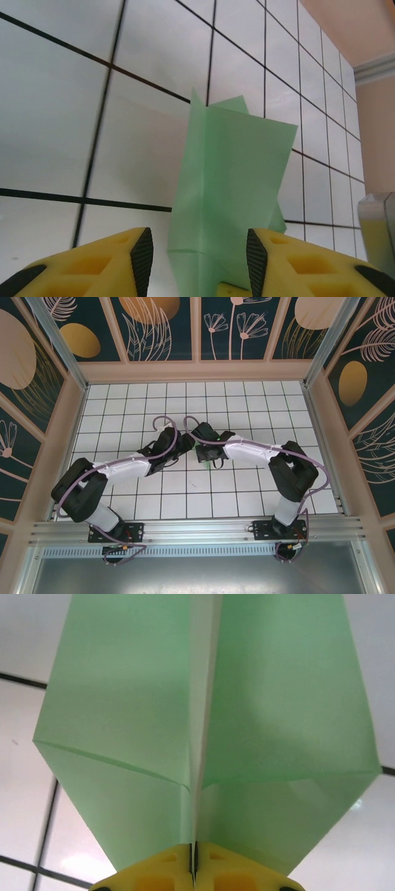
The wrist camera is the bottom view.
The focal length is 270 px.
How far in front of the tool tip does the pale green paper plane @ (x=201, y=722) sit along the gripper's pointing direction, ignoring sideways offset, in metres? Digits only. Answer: 0.052
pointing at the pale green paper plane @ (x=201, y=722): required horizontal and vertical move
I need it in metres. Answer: 0.004 to the right; 0.031 up
